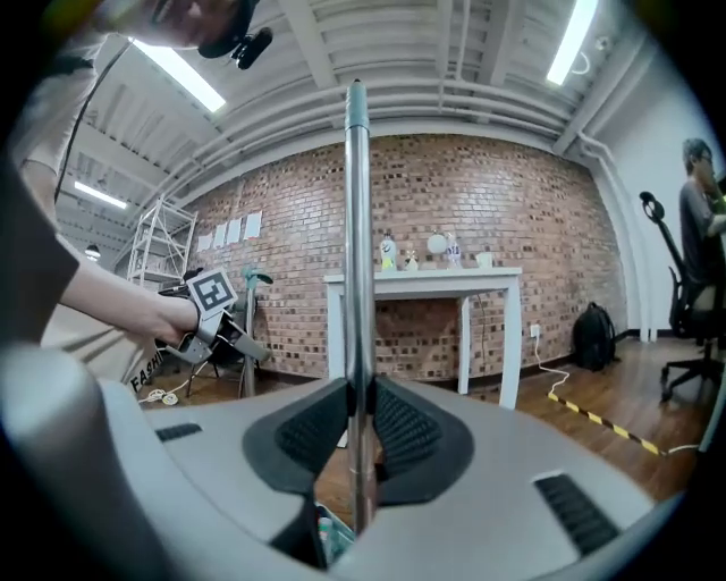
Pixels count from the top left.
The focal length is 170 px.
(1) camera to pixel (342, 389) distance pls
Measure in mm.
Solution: Maybe 95 mm.
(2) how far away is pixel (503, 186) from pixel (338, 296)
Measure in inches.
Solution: That's roughly 71.4 in.
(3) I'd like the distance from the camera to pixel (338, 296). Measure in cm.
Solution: Depth: 67.8 cm.
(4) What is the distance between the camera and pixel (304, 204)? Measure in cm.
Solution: The camera is 147.8 cm from pixel (304, 204).
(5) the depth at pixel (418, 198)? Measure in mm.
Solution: 1312 mm, roughly.
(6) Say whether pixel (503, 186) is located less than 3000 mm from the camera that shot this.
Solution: yes
